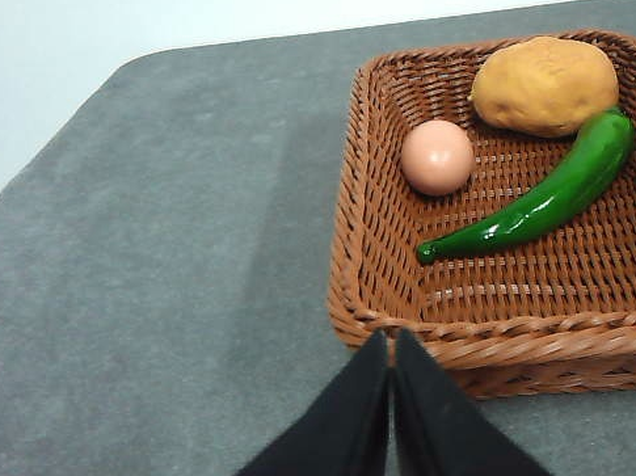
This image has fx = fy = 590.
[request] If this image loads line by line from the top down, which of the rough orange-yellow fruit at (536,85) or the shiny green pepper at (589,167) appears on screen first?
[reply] the rough orange-yellow fruit
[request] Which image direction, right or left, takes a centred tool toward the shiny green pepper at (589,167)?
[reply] right
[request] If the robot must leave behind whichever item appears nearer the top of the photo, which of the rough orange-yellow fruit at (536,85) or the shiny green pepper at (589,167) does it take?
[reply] the shiny green pepper
